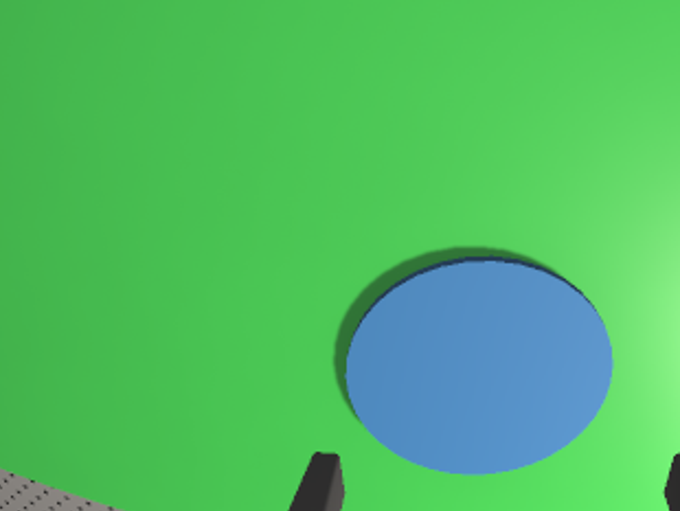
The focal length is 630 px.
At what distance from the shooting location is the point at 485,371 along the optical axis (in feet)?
0.736

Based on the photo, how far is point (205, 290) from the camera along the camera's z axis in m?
0.229

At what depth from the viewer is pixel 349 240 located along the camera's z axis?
8.35 inches

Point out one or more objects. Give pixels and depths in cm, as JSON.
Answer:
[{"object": "coaster", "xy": [479, 365], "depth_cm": 22.3}]

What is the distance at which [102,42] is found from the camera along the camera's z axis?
0.192 meters

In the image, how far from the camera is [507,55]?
0.178 m

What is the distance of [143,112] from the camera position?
0.661 ft

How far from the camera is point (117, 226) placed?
0.729ft

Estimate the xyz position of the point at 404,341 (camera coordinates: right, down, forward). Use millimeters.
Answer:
(23, 31, 223)

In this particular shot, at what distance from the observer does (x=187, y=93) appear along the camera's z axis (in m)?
0.197
